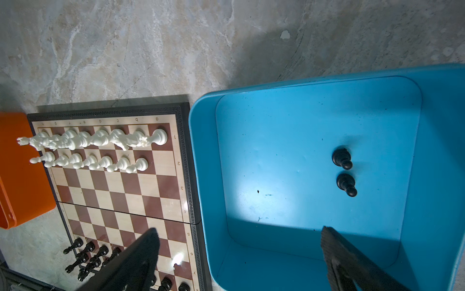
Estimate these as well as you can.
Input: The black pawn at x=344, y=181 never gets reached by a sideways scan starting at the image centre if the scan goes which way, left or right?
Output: left
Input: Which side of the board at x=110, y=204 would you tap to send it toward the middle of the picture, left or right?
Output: left
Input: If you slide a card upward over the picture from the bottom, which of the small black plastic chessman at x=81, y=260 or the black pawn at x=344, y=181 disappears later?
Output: the black pawn
